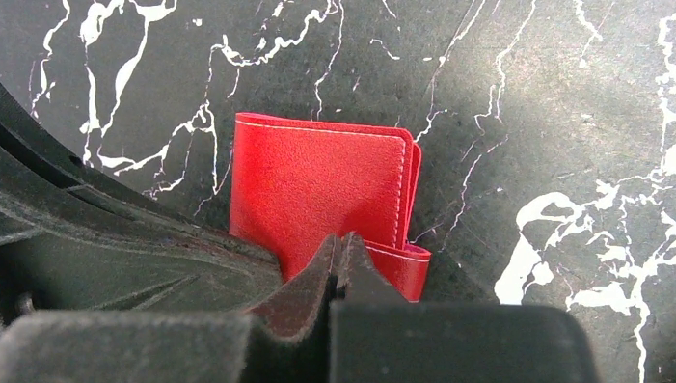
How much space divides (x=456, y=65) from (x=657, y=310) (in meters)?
0.114

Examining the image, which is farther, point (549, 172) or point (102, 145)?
point (102, 145)

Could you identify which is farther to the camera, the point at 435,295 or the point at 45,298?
the point at 435,295

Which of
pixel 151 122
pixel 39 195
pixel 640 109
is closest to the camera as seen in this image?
pixel 39 195

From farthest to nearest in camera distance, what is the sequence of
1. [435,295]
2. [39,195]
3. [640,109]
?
[435,295]
[640,109]
[39,195]

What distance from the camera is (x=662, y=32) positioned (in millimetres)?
128

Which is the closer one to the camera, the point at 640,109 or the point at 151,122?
the point at 640,109

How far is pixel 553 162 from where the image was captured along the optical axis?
14.5 cm

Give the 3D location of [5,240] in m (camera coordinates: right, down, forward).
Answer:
(-0.084, 0.013, 0.110)

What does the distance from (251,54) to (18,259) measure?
0.109m

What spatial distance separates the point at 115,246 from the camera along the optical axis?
0.405 ft

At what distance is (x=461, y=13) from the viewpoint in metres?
0.148

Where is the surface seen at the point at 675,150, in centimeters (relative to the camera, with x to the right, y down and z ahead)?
(11.3, -1.4, 13.2)

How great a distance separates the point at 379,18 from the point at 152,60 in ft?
0.349

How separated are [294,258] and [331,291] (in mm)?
78

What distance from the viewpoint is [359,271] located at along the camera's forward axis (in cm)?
10.3

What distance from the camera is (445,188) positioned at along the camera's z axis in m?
0.160

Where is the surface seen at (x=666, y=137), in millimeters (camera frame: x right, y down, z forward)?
(110, -18, 132)

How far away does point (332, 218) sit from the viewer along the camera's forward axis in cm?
15.8

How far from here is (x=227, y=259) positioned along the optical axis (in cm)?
14.9

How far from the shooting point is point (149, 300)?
0.141 m

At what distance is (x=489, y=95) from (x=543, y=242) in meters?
0.058

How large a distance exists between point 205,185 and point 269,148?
52mm
